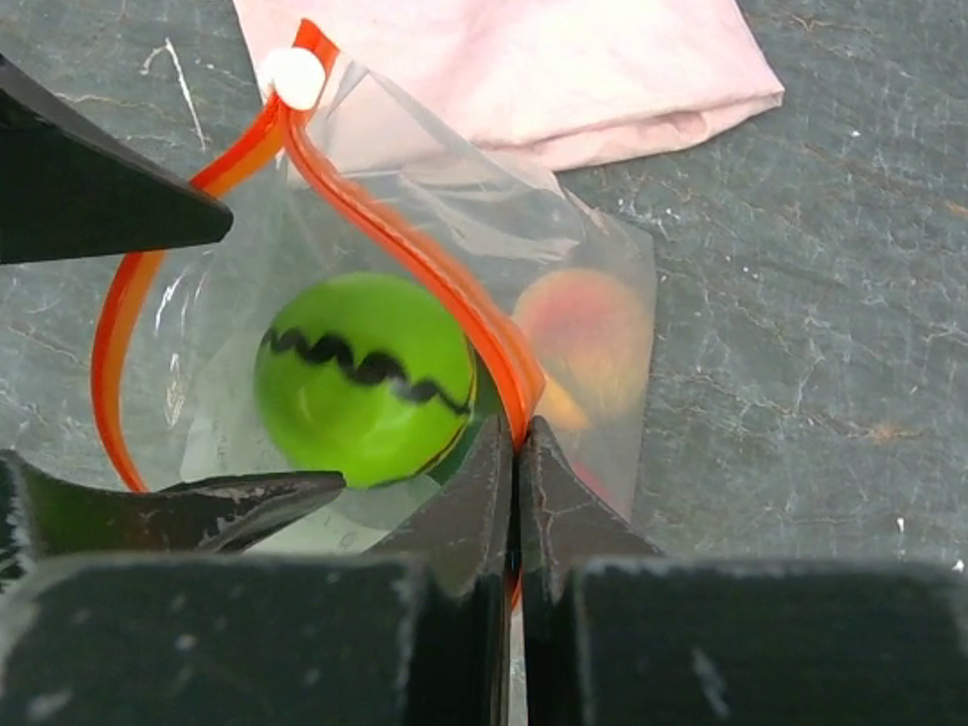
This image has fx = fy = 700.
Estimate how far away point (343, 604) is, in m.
0.03
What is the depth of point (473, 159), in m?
0.39
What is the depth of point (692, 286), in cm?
42.9
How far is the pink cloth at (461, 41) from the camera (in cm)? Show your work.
Actual size ≈ 30.4 cm
Edge pixels: (248, 41), (755, 41)
Size in pixels = 755 - 248 = 507 px
Distance = focal length · actual size / size in pixels = 700 · 30.4 / 507 = 42.0 cm
